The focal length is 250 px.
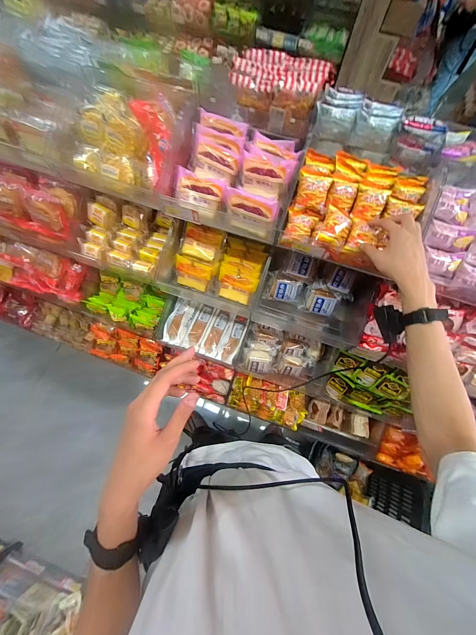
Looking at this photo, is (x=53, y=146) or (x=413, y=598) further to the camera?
(x=53, y=146)

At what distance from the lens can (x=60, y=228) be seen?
30.63 inches

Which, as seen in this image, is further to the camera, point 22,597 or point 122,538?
point 22,597

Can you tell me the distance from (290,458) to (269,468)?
0.283 feet

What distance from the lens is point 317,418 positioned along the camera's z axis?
3.448ft

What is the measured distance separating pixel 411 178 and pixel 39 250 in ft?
3.868

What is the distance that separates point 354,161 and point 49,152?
0.793 meters

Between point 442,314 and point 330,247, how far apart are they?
0.259 meters

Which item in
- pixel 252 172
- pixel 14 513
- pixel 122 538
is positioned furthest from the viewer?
pixel 14 513

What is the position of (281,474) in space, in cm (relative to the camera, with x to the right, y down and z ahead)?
(7.7, 28.1, 44.6)

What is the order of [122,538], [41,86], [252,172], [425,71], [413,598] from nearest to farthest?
[413,598]
[122,538]
[252,172]
[41,86]
[425,71]

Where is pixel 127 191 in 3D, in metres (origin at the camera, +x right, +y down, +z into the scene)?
(-0.294, -0.335, 0.663)

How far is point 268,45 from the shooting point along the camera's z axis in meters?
1.819

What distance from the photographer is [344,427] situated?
1123mm

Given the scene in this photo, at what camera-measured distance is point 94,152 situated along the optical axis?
65.3cm

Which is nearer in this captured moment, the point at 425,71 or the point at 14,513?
the point at 14,513

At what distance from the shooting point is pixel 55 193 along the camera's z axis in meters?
0.747

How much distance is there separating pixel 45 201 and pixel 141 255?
30.0 centimetres

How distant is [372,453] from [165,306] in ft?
3.227

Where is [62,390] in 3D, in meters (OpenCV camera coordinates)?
(-1.236, 0.513, 1.760)

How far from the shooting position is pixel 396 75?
179.6cm

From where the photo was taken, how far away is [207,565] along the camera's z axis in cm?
25.4

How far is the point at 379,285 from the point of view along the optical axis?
667 mm
